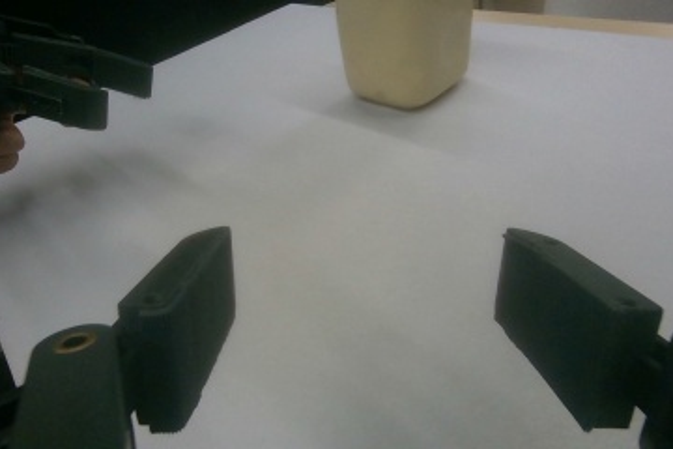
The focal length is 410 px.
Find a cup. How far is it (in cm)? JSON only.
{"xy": [404, 49], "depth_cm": 28.5}
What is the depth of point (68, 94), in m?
0.215
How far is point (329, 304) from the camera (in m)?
0.199
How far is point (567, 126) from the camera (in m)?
0.274
